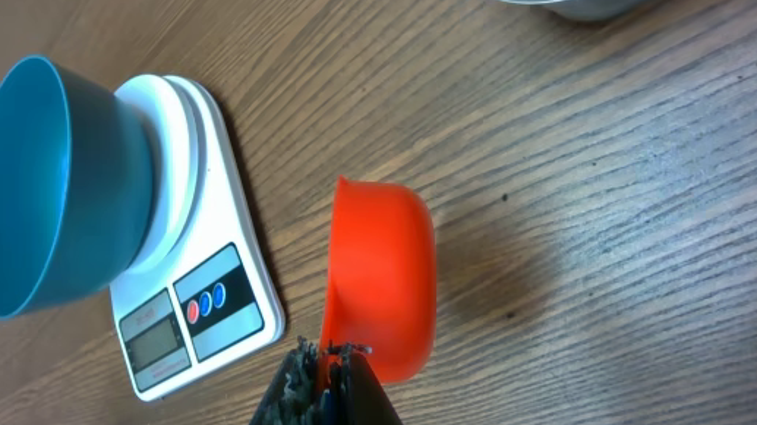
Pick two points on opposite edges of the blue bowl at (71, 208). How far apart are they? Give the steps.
Real size ≈ 13.6 cm
Edges: (41, 307), (79, 77)
Size in pixels = √((79 − 41)² + (307 − 77)²) = 233 px
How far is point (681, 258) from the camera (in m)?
0.17
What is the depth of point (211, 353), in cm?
29.6
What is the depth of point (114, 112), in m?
0.29
